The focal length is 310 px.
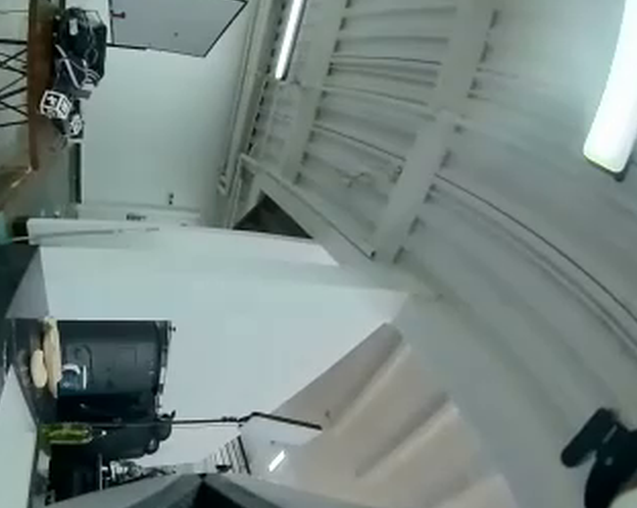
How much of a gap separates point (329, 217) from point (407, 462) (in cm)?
490.0

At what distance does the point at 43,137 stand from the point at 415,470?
260.35 inches

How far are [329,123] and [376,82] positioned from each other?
686 millimetres

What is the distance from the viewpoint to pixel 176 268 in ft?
4.155

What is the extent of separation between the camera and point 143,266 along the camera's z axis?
1187 millimetres

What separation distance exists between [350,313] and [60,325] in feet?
5.370

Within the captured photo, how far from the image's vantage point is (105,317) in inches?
44.07

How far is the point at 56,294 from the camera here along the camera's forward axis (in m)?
0.967

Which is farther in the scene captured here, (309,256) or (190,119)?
(190,119)

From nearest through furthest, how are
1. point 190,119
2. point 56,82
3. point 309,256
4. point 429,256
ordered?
point 56,82
point 429,256
point 309,256
point 190,119

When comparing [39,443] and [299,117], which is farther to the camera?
[299,117]

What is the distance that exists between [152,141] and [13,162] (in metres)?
2.276

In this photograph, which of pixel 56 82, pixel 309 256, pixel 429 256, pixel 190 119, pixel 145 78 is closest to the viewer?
pixel 56 82

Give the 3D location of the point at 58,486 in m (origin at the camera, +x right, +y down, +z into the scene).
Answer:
(-1.427, 1.362, 1.014)

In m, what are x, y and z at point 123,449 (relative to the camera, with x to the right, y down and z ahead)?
(-1.266, 1.356, 1.536)

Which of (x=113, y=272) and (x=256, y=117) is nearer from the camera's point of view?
(x=113, y=272)

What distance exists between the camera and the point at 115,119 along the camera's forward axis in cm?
361.1

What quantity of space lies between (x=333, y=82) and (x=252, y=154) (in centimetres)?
172.6

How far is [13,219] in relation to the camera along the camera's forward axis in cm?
146.3

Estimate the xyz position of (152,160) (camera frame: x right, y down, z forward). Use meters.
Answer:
(-2.363, -1.529, 4.188)

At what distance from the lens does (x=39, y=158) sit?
86.3 centimetres

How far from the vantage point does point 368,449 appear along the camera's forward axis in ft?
18.719

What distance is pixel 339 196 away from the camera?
3140 millimetres
